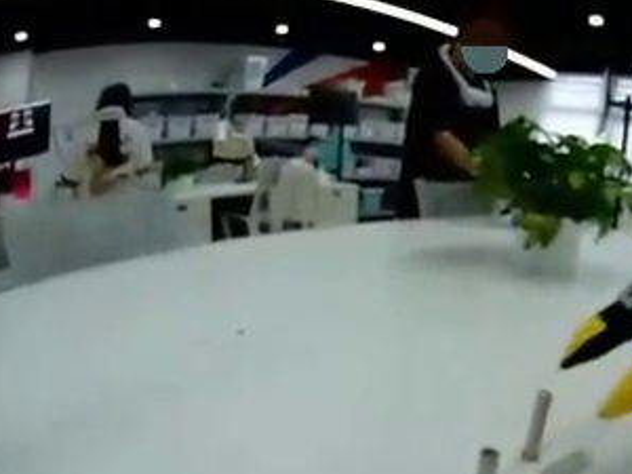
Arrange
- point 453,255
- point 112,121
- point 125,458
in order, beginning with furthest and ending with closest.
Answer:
point 112,121
point 453,255
point 125,458

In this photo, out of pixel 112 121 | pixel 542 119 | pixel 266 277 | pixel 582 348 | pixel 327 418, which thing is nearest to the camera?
pixel 582 348

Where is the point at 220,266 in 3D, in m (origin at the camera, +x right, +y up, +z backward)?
(-0.201, -0.053, -0.922)

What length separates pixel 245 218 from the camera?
304.2cm

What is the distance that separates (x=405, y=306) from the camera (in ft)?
2.096

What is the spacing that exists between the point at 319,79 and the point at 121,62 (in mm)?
2417

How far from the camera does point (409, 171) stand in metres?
1.628

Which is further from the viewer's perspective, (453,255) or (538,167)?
(453,255)

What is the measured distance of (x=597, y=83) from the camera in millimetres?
4236

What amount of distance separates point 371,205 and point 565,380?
4.684m

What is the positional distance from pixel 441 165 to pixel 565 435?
1319mm

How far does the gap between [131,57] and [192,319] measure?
192.03 inches

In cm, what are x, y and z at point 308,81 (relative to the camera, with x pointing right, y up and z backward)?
(-19.4, 193.3, -535.5)

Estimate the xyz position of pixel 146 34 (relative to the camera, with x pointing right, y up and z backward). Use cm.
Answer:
(-207.0, 237.1, -452.0)

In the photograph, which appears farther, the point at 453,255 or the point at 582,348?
the point at 453,255

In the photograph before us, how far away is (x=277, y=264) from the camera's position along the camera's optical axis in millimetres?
920

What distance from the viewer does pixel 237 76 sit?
499.9 centimetres

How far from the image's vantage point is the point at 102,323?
62.1 centimetres

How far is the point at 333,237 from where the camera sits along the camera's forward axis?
121.2 centimetres

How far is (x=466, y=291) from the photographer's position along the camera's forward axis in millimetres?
712

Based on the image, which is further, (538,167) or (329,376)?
(538,167)

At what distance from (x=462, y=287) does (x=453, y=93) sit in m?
0.990

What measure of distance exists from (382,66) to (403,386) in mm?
5766
